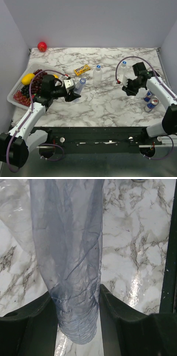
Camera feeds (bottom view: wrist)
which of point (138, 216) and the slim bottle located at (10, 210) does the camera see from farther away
point (138, 216)
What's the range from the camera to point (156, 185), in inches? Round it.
18in
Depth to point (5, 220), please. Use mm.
247mm
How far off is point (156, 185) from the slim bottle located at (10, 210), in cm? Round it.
45cm
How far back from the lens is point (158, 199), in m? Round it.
0.45m
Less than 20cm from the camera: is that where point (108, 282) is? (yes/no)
no
